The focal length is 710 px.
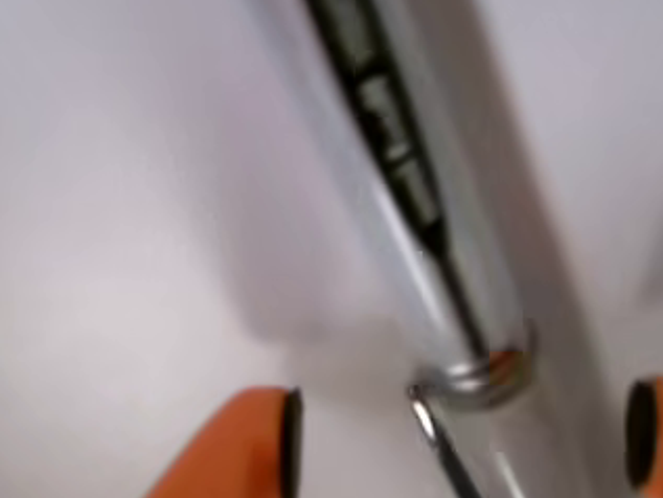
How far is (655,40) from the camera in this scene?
9.8 centimetres

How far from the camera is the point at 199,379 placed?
0.12 metres

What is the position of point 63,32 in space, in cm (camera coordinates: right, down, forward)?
(-3.6, -2.9, 9.8)

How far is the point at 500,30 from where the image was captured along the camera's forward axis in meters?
0.10

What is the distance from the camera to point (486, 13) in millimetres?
96

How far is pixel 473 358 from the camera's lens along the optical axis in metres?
0.11

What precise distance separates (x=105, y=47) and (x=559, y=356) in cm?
8.6

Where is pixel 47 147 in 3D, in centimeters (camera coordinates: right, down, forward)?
(-4.0, -1.5, 10.5)

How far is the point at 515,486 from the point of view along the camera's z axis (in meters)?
0.12

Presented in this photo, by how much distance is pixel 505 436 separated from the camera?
4.35 inches

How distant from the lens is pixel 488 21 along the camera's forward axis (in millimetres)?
96
